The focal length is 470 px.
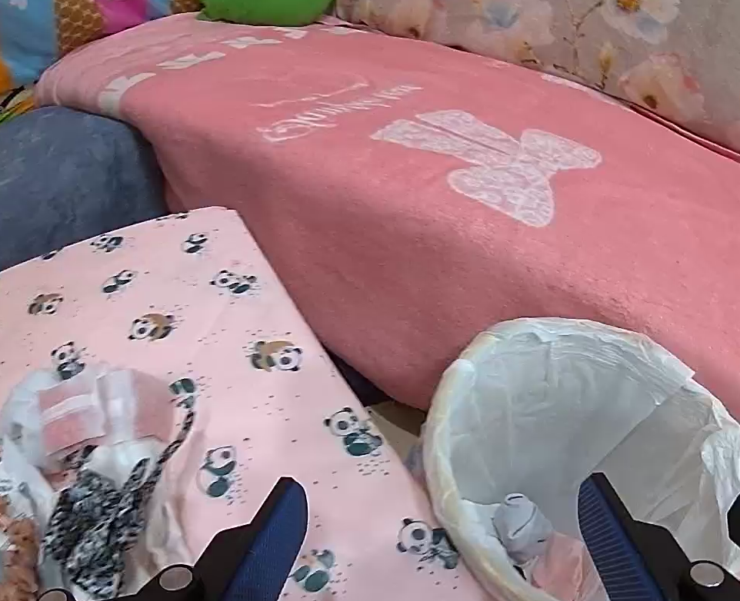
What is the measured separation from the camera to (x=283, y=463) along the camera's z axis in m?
0.253

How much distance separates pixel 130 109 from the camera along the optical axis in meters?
0.606

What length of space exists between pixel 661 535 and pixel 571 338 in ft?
0.942

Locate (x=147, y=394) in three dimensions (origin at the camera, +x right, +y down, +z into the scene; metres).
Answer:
(-0.125, 0.048, 0.239)

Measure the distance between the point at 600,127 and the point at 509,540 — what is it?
60.7 centimetres

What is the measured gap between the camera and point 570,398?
0.379 metres

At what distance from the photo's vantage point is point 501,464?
430 millimetres

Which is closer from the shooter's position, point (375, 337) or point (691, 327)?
point (691, 327)

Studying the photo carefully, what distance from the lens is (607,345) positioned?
342 millimetres

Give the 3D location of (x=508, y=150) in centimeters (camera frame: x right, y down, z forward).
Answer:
(15.3, -17.7, 51.3)

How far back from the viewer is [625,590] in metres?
0.070

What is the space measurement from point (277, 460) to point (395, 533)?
0.256 feet

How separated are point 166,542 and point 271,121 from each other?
17.45 inches

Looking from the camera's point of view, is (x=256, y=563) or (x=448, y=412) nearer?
(x=256, y=563)

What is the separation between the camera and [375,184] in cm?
42.7

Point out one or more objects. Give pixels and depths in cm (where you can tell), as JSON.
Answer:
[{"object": "black-and-white speckled cord", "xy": [102, 524]}, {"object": "white bow motif", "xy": [521, 183], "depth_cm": 44.8}]

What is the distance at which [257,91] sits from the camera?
581 millimetres

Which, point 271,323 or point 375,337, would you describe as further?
point 375,337
